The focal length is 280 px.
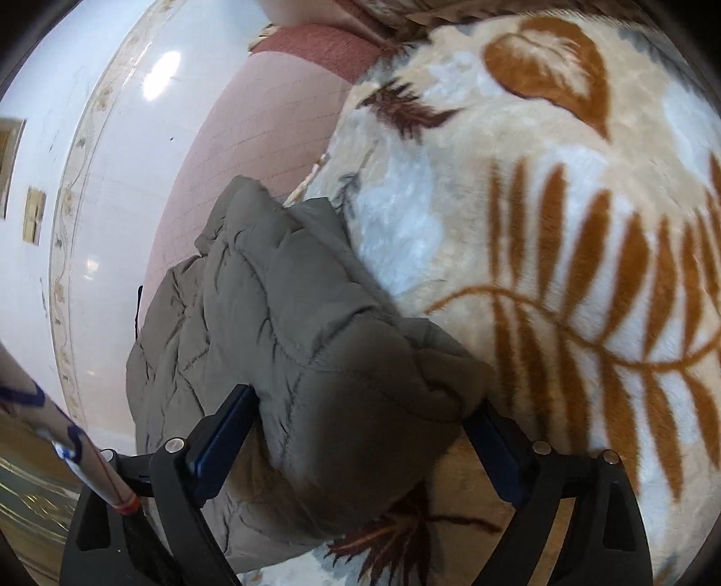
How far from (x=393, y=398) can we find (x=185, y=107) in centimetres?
75.1

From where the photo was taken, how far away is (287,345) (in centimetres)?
10.1

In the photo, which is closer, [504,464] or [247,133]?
[504,464]

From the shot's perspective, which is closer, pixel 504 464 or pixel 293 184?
pixel 504 464

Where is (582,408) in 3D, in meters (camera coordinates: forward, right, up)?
(0.064, 0.074, -0.031)

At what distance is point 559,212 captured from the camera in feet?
0.24

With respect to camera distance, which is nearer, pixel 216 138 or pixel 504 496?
pixel 504 496

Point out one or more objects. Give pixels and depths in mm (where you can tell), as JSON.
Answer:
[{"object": "blanket", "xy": [563, 226], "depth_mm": 73}, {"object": "glossy white tiled floor", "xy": [117, 135]}]

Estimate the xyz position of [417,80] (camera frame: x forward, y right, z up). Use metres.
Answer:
(0.192, 0.058, 0.221)

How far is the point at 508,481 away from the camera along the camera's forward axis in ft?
0.20

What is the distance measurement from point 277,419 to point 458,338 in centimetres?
8.3

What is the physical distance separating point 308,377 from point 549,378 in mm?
84

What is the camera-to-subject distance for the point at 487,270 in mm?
106

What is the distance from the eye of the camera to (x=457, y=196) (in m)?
0.12

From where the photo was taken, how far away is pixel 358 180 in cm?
21.6

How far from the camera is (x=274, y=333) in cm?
10.9

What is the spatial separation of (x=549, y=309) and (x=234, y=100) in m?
0.49

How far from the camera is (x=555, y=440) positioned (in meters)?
0.07
